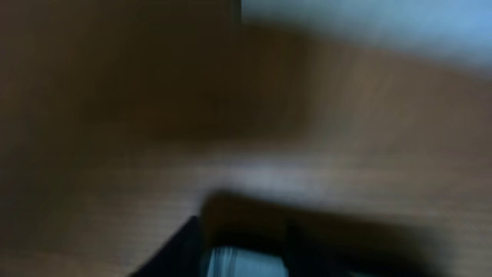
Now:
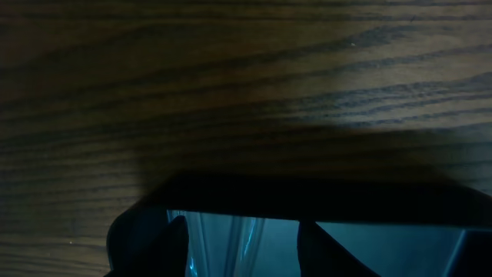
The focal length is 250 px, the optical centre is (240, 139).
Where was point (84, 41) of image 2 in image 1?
[184, 139]
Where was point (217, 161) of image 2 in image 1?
[253, 230]
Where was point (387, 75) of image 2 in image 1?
[369, 190]
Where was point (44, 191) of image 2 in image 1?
[116, 235]
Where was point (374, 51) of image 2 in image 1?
[362, 175]
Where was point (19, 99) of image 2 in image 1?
[126, 167]
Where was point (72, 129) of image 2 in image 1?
[156, 193]
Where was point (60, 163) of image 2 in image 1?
[137, 215]
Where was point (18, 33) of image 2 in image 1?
[144, 127]
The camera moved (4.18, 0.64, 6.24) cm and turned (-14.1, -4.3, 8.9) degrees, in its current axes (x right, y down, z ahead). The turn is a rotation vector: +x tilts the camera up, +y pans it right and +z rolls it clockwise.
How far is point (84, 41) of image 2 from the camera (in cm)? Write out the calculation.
In image 1: (184, 139)
Lens distortion: small
Corrected for the turn = (184, 139) rotated by (14.1, 4.3, -8.9) degrees = (198, 84)
Disparity in x = 198 - 84 = 114 px
Pixels from centre = 198 - 240 = -42 px
Depth = (focal length · move right - pixels from centre · move ahead) / disparity = (250 · 4.18 - (-42) · 6.24) / 114 = (1045 - (-262.08)) / 114 = 1307.08 / 114 = 11.5 cm
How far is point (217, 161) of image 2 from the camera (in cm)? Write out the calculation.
In image 1: (253, 230)
Lens distortion: small
Corrected for the turn = (253, 230) rotated by (14.1, 4.3, -8.9) degrees = (279, 161)
Disparity in x = 279 - 217 = 62 px
Pixels from centre = 279 - 240 = 39 px
Depth = (focal length · move right - pixels from centre · move ahead) / disparity = (250 · 4.18 - 39 · 6.24) / 62 = (1045 - 243.36) / 62 = 801.64 / 62 = 12.9 cm
